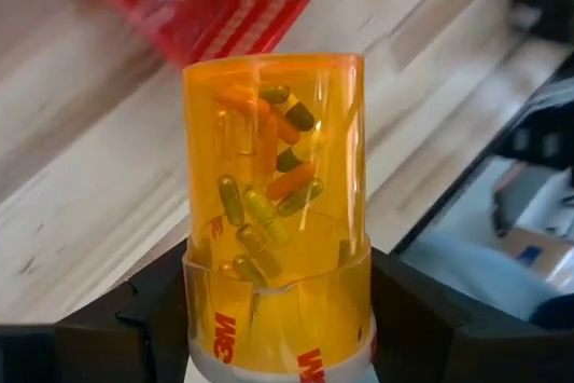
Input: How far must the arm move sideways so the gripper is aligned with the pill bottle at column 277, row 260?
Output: 0.4 cm left.
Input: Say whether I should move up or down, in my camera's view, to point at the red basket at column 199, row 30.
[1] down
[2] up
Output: [2] up
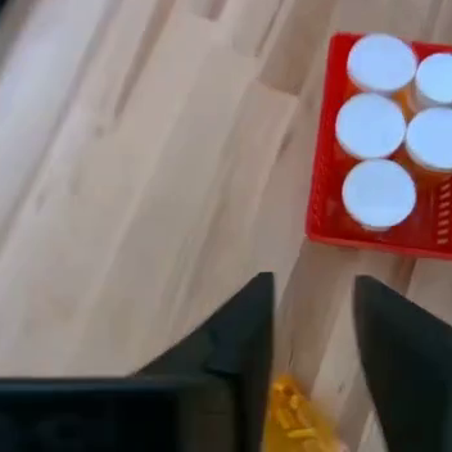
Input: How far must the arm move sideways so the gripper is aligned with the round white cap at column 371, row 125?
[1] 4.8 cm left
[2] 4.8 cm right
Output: [2] 4.8 cm right
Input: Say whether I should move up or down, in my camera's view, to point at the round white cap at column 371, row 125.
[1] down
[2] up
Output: [2] up
